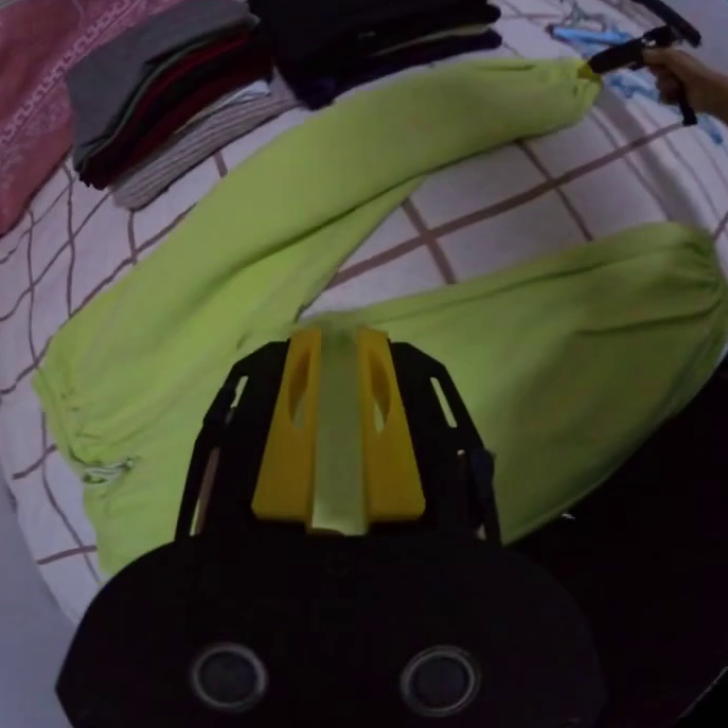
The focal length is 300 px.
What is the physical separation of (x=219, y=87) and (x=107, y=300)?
0.333 metres

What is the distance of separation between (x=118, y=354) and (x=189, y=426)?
0.154 metres

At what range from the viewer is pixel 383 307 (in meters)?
0.278

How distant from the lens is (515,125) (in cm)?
26.4

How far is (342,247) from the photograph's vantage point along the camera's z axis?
0.949 ft

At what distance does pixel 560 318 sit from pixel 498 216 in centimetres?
12.6

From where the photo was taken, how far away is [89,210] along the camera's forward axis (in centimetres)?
35.9

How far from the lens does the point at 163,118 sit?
0.226 metres

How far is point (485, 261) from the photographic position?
0.281 metres

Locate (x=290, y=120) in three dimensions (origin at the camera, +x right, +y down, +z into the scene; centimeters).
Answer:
(-9.4, -34.1, 31.8)

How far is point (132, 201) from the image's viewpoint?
1.024ft

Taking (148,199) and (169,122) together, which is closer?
(169,122)

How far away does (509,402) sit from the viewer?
27.1cm

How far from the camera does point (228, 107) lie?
0.896ft

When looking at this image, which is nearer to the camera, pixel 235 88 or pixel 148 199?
pixel 235 88

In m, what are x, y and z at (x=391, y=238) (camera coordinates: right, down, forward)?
(0.031, -0.129, 0.292)

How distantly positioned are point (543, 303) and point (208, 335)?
356 millimetres

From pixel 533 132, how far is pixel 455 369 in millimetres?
327

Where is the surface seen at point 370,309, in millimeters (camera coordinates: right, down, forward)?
(6, -51, 278)

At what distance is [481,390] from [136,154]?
50.1 centimetres
